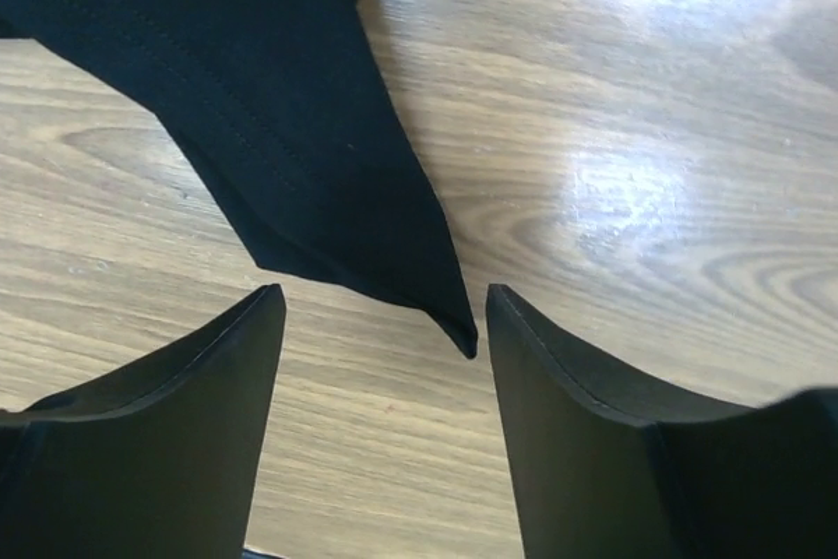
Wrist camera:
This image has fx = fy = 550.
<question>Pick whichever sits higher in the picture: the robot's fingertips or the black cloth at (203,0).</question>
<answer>the black cloth at (203,0)</answer>
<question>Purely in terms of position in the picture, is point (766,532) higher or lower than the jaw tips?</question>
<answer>lower</answer>
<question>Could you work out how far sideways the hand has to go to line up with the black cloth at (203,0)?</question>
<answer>5.1 cm left</answer>
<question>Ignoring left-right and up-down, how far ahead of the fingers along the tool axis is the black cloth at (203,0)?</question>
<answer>7.0 cm</answer>
